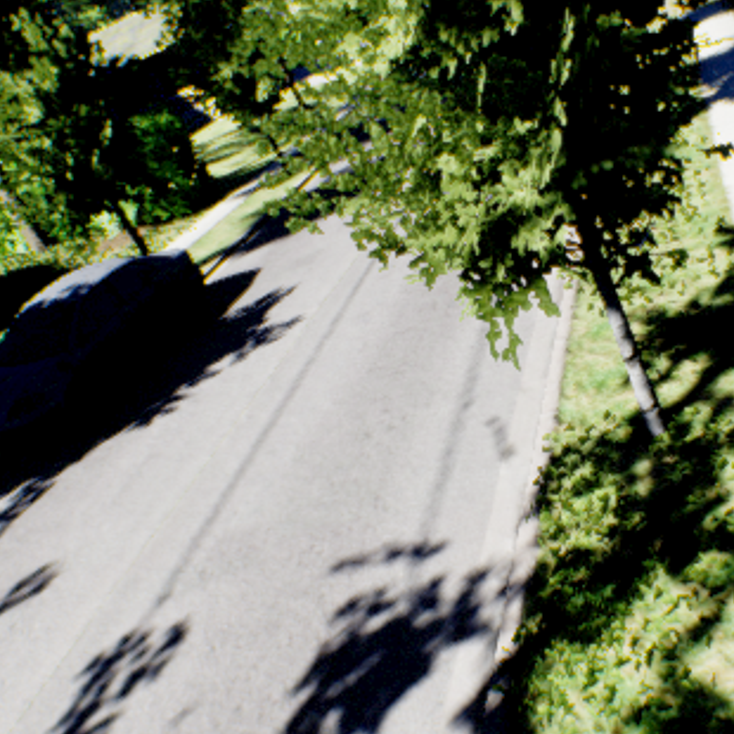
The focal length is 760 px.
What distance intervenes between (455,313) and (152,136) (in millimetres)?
16381

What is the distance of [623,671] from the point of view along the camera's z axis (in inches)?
174

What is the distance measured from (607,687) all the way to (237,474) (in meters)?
5.48

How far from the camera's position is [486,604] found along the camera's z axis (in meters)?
5.57

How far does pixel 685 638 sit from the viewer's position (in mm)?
4383

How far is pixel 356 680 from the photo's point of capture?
18.4ft

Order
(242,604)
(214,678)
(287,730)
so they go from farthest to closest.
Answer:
(242,604) > (214,678) > (287,730)

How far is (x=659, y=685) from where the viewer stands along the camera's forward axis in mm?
4229

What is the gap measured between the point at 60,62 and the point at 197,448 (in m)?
9.29

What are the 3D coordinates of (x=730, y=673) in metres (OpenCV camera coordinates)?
(2.07, 1.75, 4.06)

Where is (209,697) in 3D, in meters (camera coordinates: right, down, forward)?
(-1.14, 2.52, 6.20)

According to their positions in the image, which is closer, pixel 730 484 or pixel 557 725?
pixel 557 725

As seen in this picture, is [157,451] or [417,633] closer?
[417,633]

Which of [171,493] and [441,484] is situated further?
[171,493]

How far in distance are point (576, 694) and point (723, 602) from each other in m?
1.06

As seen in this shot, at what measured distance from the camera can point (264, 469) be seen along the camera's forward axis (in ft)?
29.0

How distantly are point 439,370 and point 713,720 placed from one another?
5464mm

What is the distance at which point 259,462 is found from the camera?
9.04 m

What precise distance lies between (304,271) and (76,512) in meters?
6.26

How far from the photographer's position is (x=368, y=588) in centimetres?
636

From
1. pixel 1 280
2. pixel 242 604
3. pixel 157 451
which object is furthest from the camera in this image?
pixel 1 280

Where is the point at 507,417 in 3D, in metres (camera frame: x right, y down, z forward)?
(1.44, 0.51, 7.46)

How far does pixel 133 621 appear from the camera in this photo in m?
7.54
